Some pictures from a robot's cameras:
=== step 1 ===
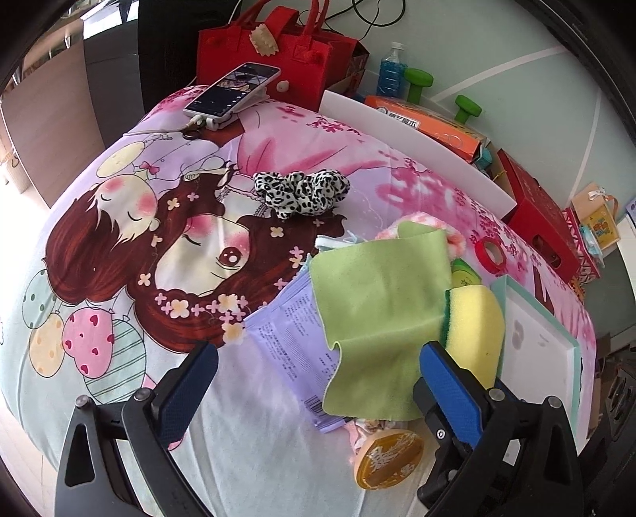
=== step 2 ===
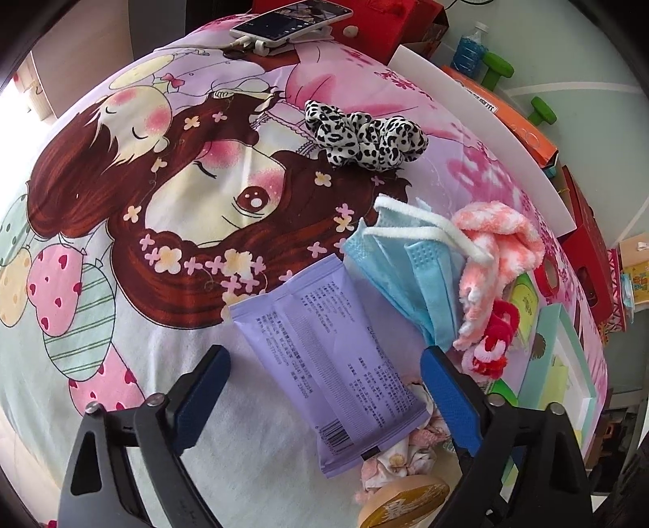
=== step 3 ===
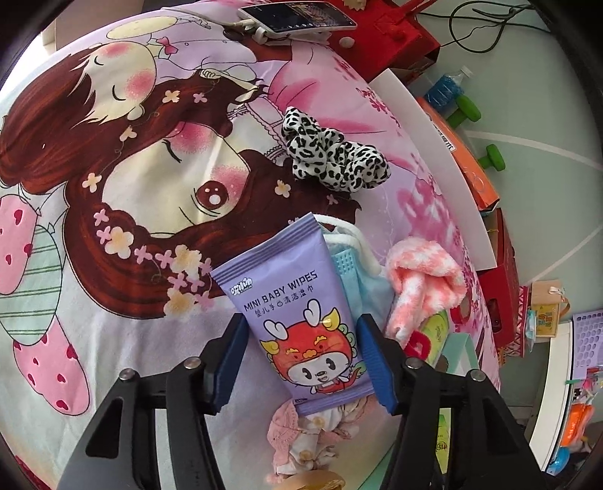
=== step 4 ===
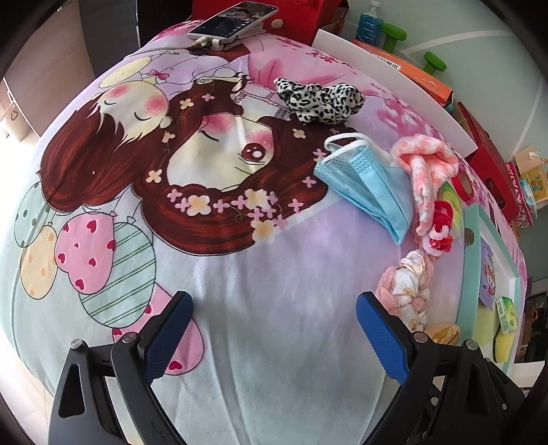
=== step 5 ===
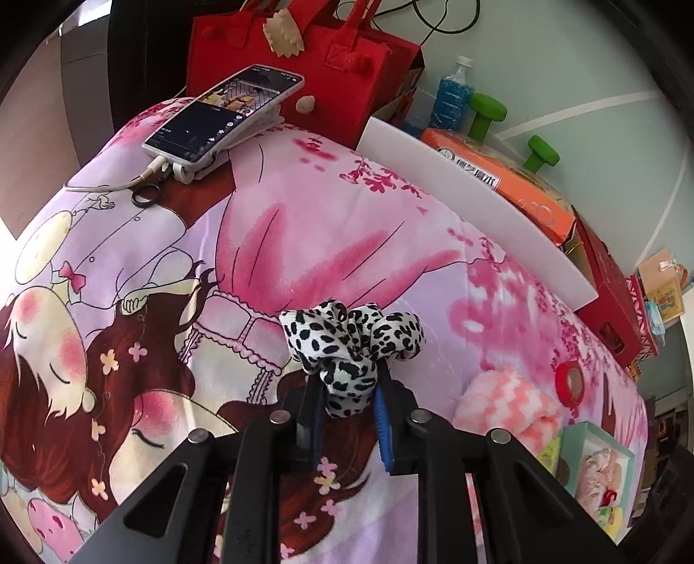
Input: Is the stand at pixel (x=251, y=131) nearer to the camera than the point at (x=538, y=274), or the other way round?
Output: The stand at pixel (x=251, y=131)
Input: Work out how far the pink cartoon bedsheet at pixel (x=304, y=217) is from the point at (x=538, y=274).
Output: 30.6 centimetres
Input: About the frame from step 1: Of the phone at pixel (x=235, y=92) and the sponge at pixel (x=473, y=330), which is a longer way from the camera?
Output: The phone
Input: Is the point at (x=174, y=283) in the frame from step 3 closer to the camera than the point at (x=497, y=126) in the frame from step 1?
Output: Yes
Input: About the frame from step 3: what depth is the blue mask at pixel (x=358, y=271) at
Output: 12.1 centimetres
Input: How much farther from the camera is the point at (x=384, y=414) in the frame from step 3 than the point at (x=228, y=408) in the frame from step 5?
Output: 5.2 centimetres
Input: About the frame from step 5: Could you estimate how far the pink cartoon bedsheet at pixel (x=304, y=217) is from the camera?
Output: 18.7 centimetres
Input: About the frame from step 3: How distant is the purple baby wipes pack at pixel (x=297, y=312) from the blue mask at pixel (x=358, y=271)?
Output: 4.0 centimetres
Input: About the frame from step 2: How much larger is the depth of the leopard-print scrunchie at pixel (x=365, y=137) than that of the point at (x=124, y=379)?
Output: 5.5 centimetres
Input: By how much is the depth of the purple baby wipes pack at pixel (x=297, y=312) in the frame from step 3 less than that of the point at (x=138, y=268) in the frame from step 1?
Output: 6.3 centimetres
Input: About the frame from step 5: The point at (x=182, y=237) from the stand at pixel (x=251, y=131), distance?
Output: 14.4 centimetres
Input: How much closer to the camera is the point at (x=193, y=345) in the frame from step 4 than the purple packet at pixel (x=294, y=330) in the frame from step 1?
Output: 4.2 centimetres
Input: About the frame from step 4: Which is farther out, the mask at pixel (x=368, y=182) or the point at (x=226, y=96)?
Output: The point at (x=226, y=96)
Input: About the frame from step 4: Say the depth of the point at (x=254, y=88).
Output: 17.9 centimetres
